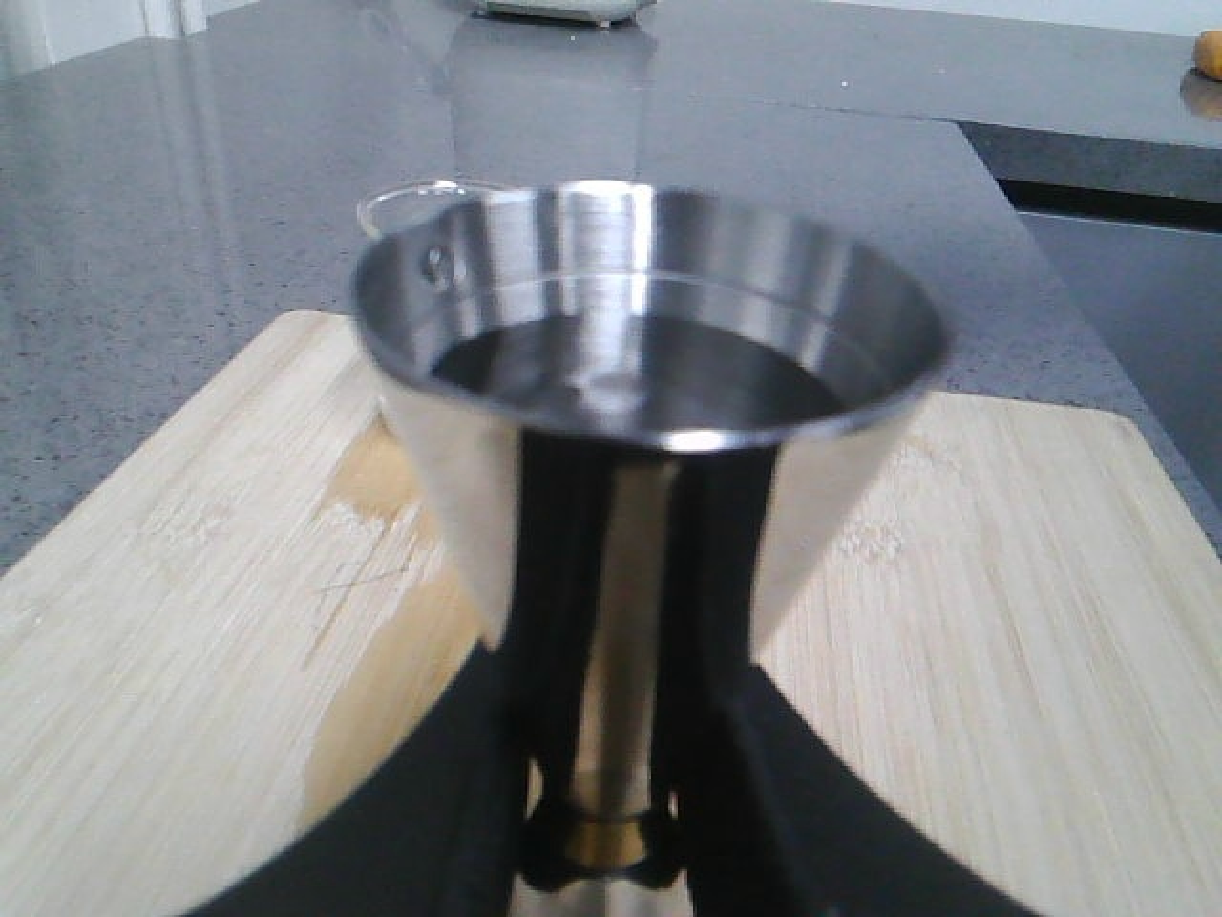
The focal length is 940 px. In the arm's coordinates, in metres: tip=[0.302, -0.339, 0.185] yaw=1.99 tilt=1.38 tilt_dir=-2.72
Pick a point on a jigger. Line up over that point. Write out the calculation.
Jigger: pixel (646, 386)
Spot straight below the gripper: (608, 688)
Offset right in the image ≈ 0.003 m
Offset up in the image ≈ 0.006 m
Image right, in the arm's axes = (cos(yaw), sin(yaw)) = (cos(1.99), sin(1.99)) = (-0.407, 0.913)
Image up, in the arm's axes = (-sin(yaw), cos(yaw)) = (-0.913, -0.407)
Move = offset right * image right + offset up * image up = 0.003 * (-0.407, 0.913) + 0.006 * (-0.913, -0.407) = (-0.007, 0.000) m
Target = tip + move = (0.302, -0.339) + (-0.007, 0.000) = (0.295, -0.339) m
Distance to move = sqrt((-0.007)^2 + 0.000^2) = 0.007 m
Lined up before moving (within 0.02 m)? 0.007 < 0.02, so yes
